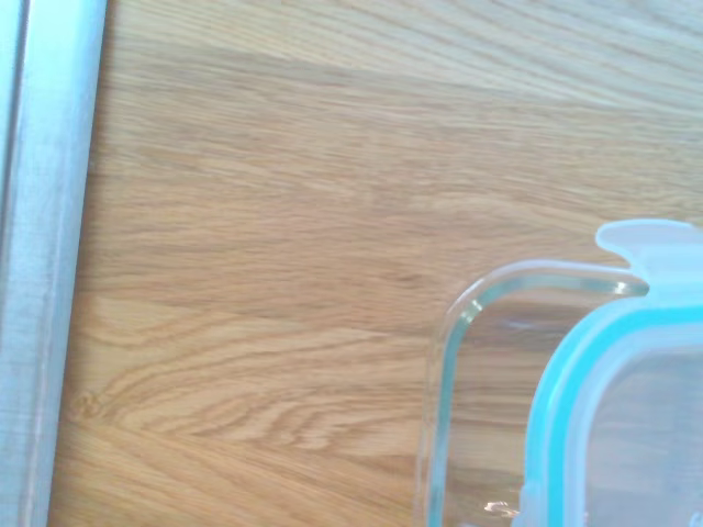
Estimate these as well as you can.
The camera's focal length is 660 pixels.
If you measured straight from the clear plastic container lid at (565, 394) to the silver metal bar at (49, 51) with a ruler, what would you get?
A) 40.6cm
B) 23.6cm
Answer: B) 23.6cm
